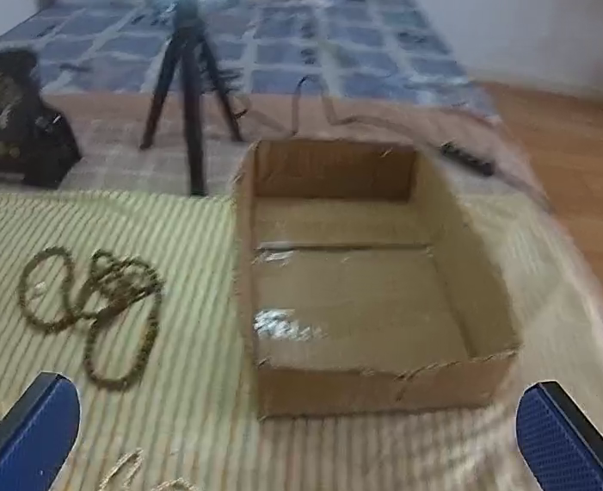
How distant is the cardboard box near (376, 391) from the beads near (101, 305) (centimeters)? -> Around 22.5 centimetres, point to point.
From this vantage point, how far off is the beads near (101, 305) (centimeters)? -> Maybe 39.5 centimetres.
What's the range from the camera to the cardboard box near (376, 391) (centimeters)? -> About 30.1 centimetres.
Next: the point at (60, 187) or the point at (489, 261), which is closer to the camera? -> The point at (489, 261) is in front.
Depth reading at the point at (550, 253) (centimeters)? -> 45.5 centimetres or so.
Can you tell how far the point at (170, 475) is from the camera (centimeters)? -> About 28.9 centimetres from the camera.
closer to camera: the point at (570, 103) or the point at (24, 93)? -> The point at (24, 93) is closer to the camera.
